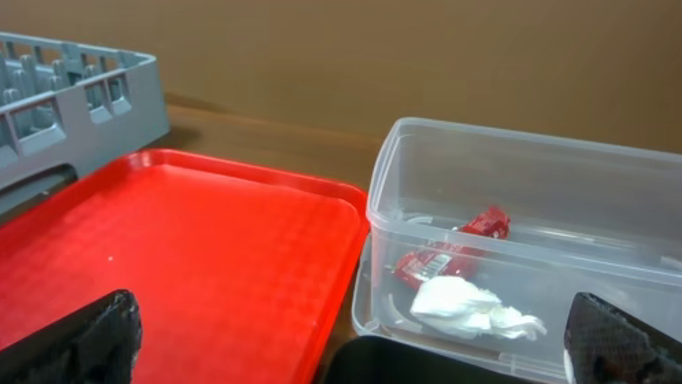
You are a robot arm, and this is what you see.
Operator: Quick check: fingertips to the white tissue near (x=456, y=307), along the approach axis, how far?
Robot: 15.3 centimetres.
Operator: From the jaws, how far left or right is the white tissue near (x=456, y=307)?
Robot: 6.8 centimetres right.
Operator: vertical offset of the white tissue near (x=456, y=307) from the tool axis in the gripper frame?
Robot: 14.7 centimetres down.
